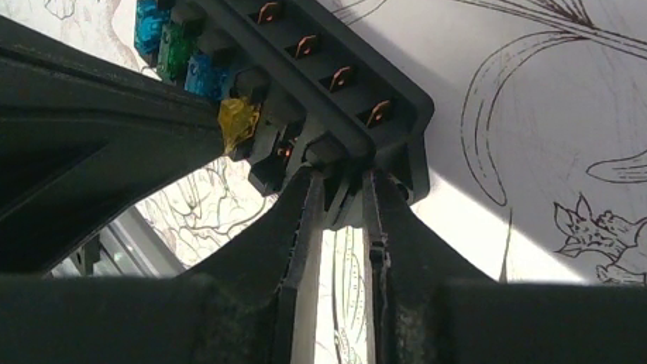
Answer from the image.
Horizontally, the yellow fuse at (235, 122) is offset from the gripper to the left.
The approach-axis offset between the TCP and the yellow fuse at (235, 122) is 15 millimetres.
